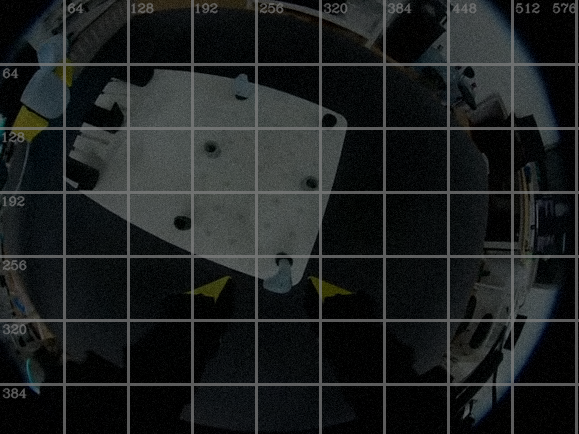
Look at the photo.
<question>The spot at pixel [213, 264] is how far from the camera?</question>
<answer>~14.4 cm</answer>
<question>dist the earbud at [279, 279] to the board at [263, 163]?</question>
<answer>~8.9 cm</answer>
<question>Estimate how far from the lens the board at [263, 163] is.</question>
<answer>~14.9 cm</answer>
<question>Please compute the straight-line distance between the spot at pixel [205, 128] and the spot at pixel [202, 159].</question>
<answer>~2.8 cm</answer>
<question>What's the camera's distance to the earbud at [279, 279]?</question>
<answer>~11.3 cm</answer>
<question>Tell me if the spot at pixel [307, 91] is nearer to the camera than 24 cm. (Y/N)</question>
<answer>Y</answer>
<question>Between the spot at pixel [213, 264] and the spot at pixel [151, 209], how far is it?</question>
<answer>~7.0 cm</answer>
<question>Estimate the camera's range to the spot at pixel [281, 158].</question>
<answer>~15.1 cm</answer>
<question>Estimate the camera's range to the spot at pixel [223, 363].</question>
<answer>~13.9 cm</answer>
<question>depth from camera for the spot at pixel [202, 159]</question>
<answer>~14.3 cm</answer>
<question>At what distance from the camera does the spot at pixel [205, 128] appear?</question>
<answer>~14.4 cm</answer>
